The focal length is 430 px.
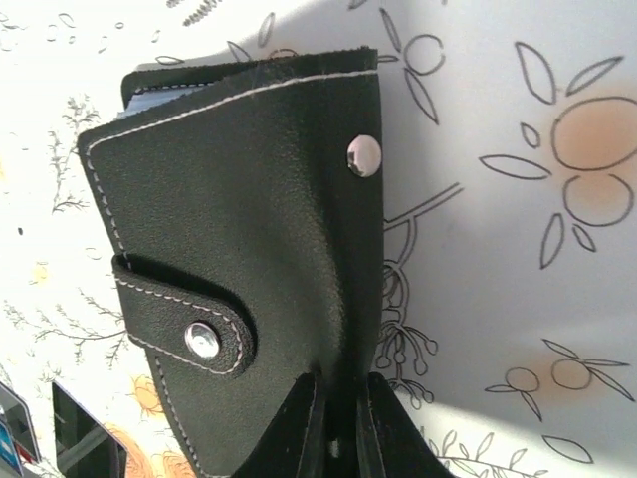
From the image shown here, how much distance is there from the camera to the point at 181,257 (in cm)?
9.7

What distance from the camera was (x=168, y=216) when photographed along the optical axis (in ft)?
0.309

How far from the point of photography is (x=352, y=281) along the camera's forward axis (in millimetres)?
77

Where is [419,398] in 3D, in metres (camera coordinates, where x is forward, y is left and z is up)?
(0.097, -0.023, -0.037)

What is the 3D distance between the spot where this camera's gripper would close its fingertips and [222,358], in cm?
3.0

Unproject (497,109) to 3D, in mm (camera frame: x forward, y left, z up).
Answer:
(68, -29, 21)

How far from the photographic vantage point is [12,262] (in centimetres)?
18.7

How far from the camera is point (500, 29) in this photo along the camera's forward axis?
0.064m

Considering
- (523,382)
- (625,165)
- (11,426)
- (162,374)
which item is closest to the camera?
(625,165)

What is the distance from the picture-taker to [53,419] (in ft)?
0.756

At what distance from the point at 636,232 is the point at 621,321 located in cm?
1.6

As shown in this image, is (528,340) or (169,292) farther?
(169,292)

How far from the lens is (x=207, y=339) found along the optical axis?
99mm

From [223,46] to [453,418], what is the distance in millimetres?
96

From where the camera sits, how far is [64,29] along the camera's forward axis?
0.385 ft

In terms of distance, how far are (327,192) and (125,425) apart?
0.167 meters

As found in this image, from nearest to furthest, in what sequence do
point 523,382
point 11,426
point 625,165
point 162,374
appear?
point 625,165
point 523,382
point 162,374
point 11,426

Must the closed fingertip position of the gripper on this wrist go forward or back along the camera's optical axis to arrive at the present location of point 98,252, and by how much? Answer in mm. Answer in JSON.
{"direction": "forward", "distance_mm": 53}

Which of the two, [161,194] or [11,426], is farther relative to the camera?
[11,426]

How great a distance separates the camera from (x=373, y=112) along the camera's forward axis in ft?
0.229

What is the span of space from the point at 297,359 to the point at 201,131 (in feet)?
0.160

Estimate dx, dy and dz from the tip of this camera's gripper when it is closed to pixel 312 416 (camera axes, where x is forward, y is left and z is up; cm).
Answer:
(-2.3, 0.7, 0.5)

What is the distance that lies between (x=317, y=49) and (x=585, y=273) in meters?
0.063

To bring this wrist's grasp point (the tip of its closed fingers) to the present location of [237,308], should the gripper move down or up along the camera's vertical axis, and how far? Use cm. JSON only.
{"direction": "up", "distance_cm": 2.0}

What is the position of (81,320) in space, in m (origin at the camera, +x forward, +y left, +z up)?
(0.173, 0.094, -0.032)

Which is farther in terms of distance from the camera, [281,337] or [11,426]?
[11,426]
